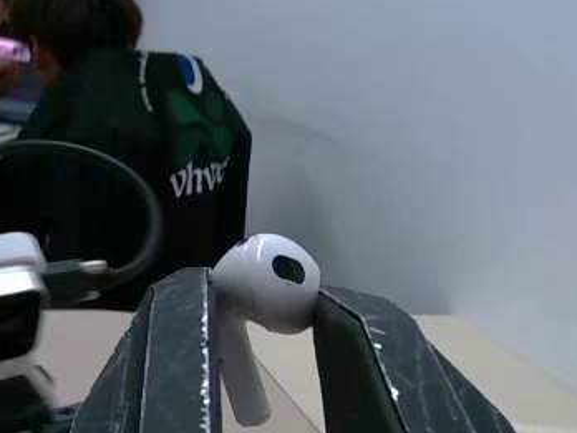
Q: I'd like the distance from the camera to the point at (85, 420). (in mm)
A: Depth: 62 mm.
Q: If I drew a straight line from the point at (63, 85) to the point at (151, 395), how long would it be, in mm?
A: Best guess: 1004 mm.
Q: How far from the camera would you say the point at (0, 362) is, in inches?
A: Estimated at 8.4 in.
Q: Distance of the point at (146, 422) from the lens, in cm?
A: Roughly 6.1 cm.
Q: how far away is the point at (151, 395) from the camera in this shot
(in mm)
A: Its depth is about 63 mm.
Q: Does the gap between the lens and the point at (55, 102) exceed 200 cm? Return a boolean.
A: false
